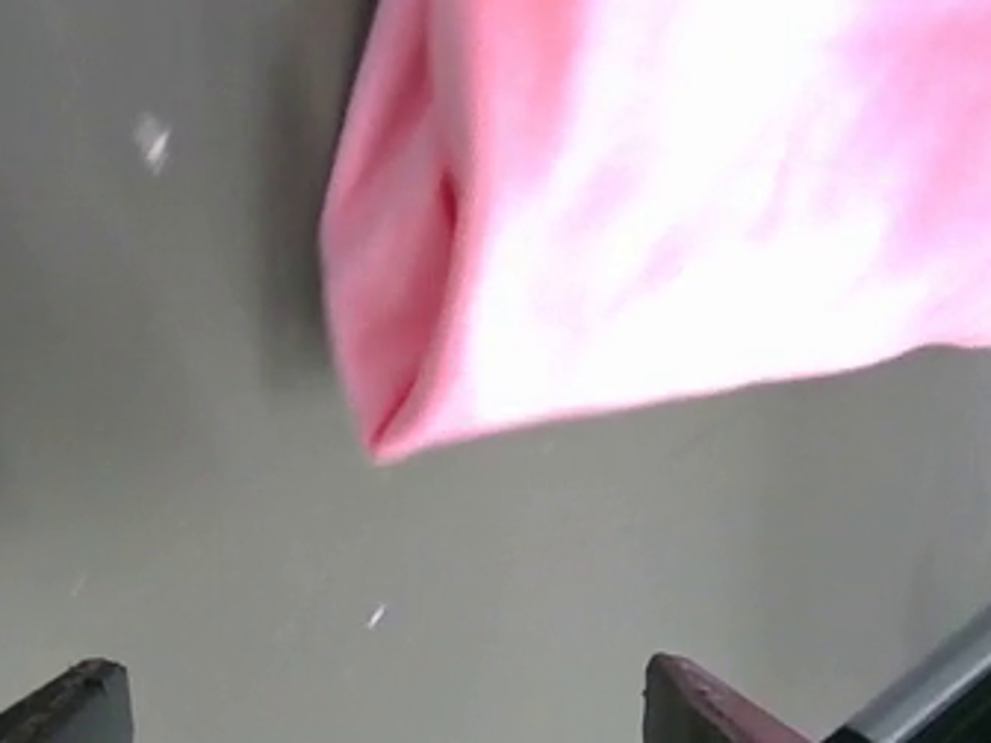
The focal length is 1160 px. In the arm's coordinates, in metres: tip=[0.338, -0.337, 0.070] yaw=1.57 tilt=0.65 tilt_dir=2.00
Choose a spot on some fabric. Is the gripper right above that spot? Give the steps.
Fabric: at (724, 110)
Where the gripper would land: (195, 502)
Offset right in the picture ≈ 0.076 m
Offset up in the picture ≈ 0.055 m
Picture right, in the arm's axes = (cos(yaw), sin(yaw)) = (cos(1.57), sin(1.57)) = (0.001, 1.000)
Picture up, in the arm's axes = (-sin(yaw), cos(yaw)) = (-1.000, 0.001)
Move = offset right × picture right + offset up × picture up = 0.076 × (0.001, 1.000) + 0.055 × (-1.000, 0.001) = (-0.055, 0.076) m
Goal = tip + move = (0.338, -0.337) + (-0.055, 0.076) = (0.283, -0.261) m
Distance to move = √((-0.055)² + 0.076²) = 0.094 m
Lined up (within 0.02 m)? 0.094 ≥ 0.02, so no
